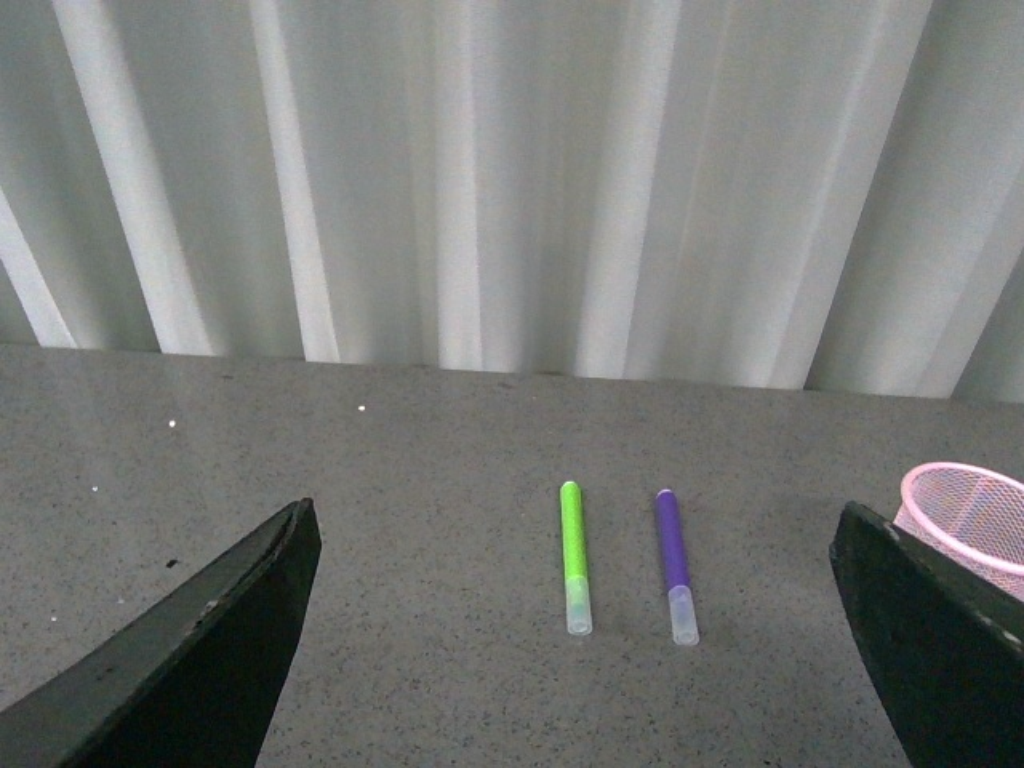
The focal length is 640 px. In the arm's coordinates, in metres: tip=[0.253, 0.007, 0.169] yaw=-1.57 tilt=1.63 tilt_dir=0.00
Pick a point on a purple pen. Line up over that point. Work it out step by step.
Purple pen: pixel (674, 556)
Going straight down, the gripper lands: below the image
Error right in the image ≈ 0.113 m
Error up in the image ≈ 0.267 m
Image right, in the arm's axes = (cos(yaw), sin(yaw)) = (cos(-1.57), sin(-1.57)) = (0.001, -1.000)
Image up, in the arm's axes = (-sin(yaw), cos(yaw)) = (1.000, 0.001)
Move = error right × image right + error up × image up = 0.113 × (0.001, -1.000) + 0.267 × (1.000, 0.001) = (0.267, -0.113) m
New position = tip + move = (0.253, 0.007) + (0.267, -0.113) = (0.520, -0.106) m
Length of the move = √(0.267² + (-0.113)²) = 0.290 m
Already lined up (within 0.02 m)? 0.290 ≥ 0.02, so no
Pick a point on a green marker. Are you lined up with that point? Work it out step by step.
Green marker: pixel (573, 544)
Going straight down, the gripper lands: below the image
Error right in the image ≈ 0.043 m
Error up in the image ≈ 0.277 m
Image right, in the arm's axes = (cos(yaw), sin(yaw)) = (cos(-1.57), sin(-1.57)) = (0.001, -1.000)
Image up, in the arm's axes = (-sin(yaw), cos(yaw)) = (1.000, 0.001)
Move = error right × image right + error up × image up = 0.043 × (0.001, -1.000) + 0.277 × (1.000, 0.001) = (0.277, -0.043) m
New position = tip + move = (0.253, 0.007) + (0.277, -0.043) = (0.530, -0.036) m
Length of the move = √(0.277² + (-0.043)²) = 0.280 m
Lined up (within 0.02 m)? 0.280 ≥ 0.02, so no
